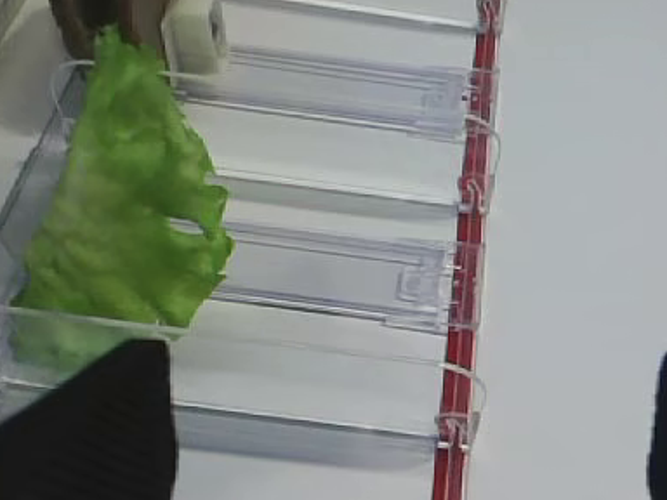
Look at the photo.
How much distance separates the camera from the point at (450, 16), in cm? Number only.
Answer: 42.9
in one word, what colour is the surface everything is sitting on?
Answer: white
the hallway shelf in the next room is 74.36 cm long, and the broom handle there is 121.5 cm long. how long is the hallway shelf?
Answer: 74.36 cm
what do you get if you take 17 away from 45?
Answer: 28
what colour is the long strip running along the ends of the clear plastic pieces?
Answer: the strip is red.
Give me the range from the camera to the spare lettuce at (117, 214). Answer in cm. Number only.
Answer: 28.3
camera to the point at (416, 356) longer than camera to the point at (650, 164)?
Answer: No
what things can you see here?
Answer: lettuce, clear plastic dividers, a strip, dark gripper parts
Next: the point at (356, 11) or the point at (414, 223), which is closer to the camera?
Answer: point at (414, 223)
